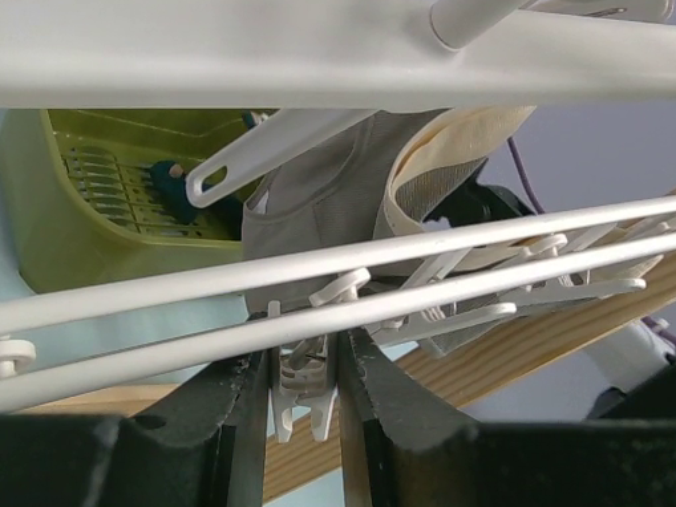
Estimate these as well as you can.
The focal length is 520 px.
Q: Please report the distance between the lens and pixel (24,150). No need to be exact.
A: I'd say 19 in.
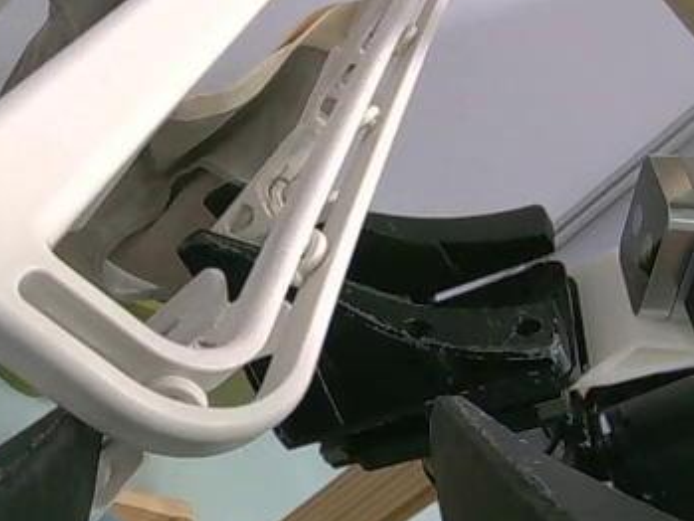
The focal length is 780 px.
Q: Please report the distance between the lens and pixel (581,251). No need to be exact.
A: I'd say 46 in.
